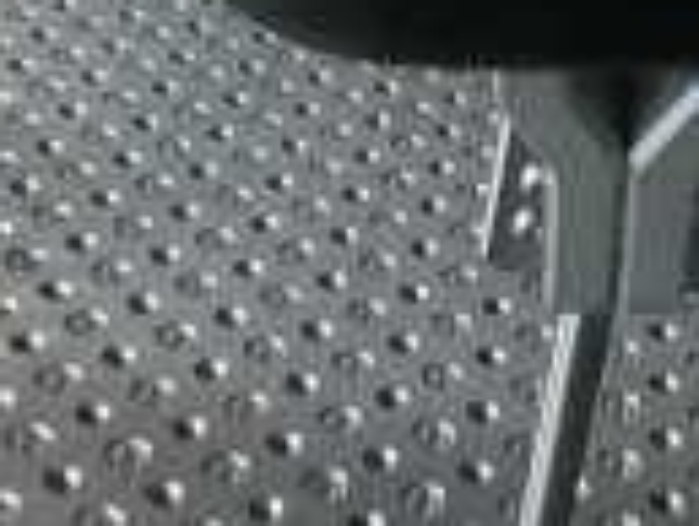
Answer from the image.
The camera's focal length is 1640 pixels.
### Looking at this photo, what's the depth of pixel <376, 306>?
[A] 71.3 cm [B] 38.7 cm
[B]

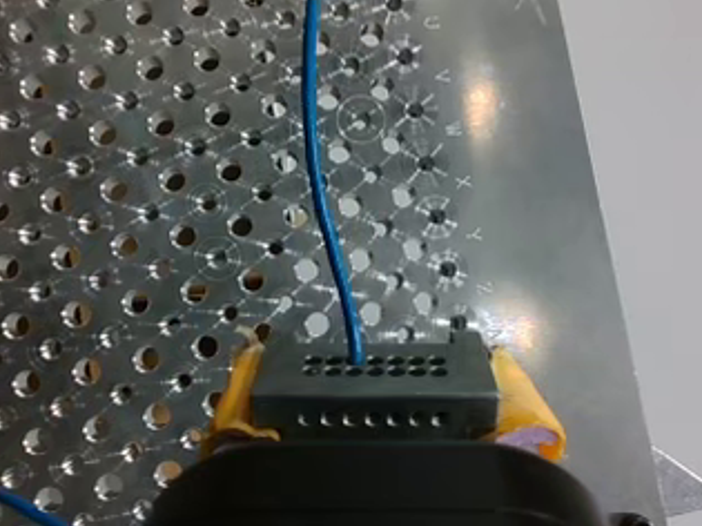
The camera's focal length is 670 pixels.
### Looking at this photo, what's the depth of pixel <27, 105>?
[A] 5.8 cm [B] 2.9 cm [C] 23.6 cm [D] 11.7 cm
[C]

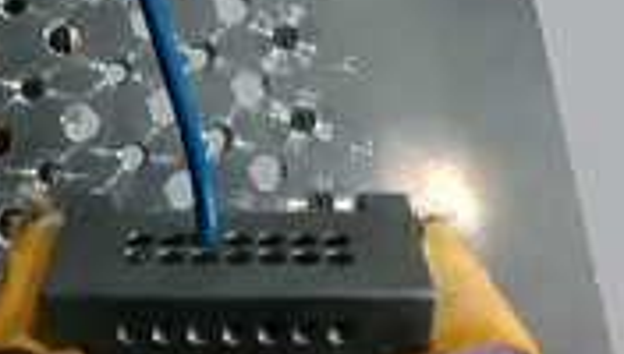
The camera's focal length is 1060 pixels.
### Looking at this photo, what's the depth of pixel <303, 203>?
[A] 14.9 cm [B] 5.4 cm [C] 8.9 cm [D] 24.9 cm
[D]

